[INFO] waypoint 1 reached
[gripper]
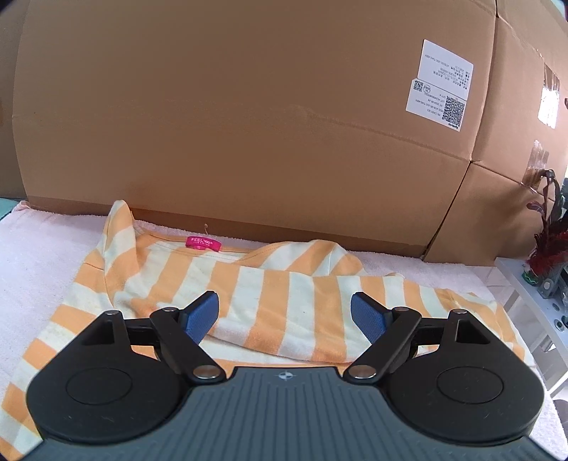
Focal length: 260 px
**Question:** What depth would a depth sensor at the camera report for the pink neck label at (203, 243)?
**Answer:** Around 0.275 m.

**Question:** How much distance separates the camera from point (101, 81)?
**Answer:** Around 0.218 m.

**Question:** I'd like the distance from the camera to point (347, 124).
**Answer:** Around 0.243 m.

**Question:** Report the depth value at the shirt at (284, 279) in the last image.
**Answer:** Around 0.252 m.

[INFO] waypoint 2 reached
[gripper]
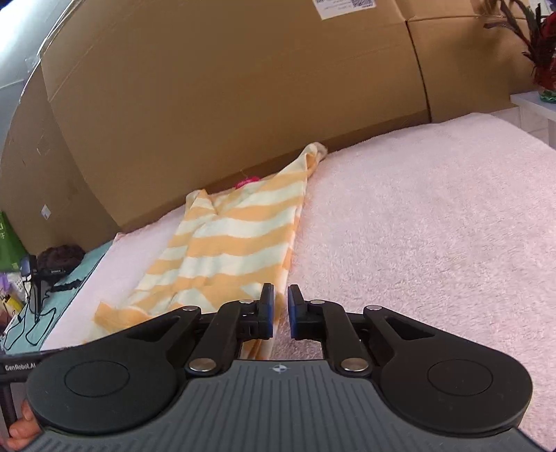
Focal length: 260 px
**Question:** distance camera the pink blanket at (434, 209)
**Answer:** Around 0.166 m.

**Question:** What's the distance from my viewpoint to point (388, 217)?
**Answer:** Around 0.184 m.

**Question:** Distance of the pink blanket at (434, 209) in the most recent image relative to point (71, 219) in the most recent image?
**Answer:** Around 0.829 m.

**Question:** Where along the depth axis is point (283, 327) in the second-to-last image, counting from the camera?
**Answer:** Around 0.203 m.

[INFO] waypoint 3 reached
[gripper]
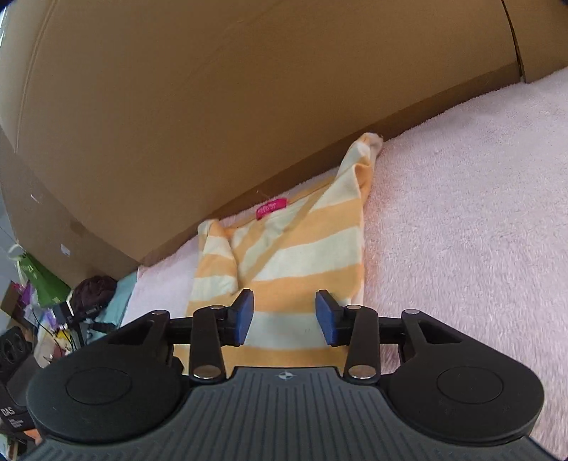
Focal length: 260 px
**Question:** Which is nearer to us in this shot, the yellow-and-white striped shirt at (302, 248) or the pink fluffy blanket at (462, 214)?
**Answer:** The pink fluffy blanket.

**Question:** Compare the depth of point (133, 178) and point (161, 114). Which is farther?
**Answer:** Point (133, 178).

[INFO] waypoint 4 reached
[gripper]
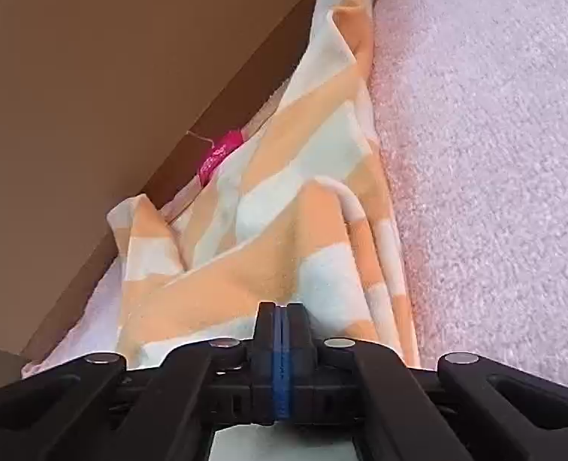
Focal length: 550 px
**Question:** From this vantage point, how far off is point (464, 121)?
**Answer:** Around 0.163 m.

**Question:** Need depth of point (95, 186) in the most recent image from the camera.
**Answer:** Around 0.370 m.

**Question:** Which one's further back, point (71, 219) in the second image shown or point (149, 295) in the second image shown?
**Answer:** Point (71, 219) in the second image shown.

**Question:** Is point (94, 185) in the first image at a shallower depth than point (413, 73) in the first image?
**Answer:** No.

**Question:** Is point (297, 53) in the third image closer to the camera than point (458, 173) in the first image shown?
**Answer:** Yes.

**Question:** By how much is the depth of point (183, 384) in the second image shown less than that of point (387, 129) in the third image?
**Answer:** 0.187 m.

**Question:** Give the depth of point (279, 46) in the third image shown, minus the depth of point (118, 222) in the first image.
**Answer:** -0.056 m.

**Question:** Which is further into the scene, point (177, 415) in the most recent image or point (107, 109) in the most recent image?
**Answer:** Point (107, 109) in the most recent image.

